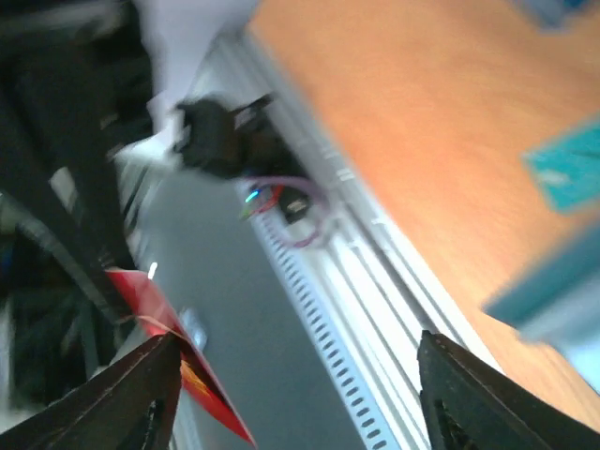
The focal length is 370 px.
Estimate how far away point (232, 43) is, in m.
0.63
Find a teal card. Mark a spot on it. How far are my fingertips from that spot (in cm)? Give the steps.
Where the fingertips would meet: at (299, 353), depth ~ 9.5 cm
Teal card: at (563, 166), depth ~ 27.2 cm
Ahead = object depth - fingertip depth = 27.2 - 9.5 = 17.7 cm
Right of the fingertips ~ 19.8 cm
Down from the fingertips ~ -7.6 cm
Distance = sqrt(ahead**2 + right**2 + down**2) = sqrt(17.7**2 + 19.8**2 + (-7.6)**2) = 27.6 cm
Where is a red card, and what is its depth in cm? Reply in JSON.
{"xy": [138, 290], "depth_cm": 10.7}
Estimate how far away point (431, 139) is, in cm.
35.1
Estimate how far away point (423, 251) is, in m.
0.35
